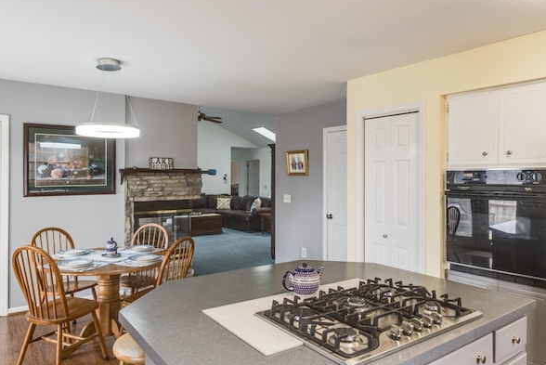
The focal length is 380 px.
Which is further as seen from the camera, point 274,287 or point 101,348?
point 101,348

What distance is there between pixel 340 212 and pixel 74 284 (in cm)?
313

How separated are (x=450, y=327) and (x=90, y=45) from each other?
2.93 meters

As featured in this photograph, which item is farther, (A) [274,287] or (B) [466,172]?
(B) [466,172]

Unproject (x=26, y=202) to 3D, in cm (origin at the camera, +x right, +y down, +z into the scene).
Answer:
(-261, 21, 394)

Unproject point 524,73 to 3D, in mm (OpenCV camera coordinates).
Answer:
(1744, -756, 2650)

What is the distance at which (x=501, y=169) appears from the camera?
2763 millimetres

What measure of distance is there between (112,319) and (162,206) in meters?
1.98

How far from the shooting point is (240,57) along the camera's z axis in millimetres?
3117

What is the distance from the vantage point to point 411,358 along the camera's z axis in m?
1.16

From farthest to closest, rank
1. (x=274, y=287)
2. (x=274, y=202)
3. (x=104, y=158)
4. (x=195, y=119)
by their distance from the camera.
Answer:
(x=274, y=202), (x=195, y=119), (x=104, y=158), (x=274, y=287)

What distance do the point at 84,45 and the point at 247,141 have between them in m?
9.39

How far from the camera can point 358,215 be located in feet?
12.5

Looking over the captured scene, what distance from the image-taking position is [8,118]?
382 centimetres

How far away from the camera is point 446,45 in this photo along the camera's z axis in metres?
2.86

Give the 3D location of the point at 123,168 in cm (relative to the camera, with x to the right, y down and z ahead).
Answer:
(-181, -17, 455)

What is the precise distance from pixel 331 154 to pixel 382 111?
1.48 meters

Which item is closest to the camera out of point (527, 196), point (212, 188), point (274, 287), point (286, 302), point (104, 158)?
point (286, 302)

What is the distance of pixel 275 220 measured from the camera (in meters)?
6.10

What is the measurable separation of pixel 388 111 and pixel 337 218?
1.85m

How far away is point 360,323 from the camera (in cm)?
131

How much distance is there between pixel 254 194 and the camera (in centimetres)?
1300

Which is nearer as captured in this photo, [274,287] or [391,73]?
[274,287]
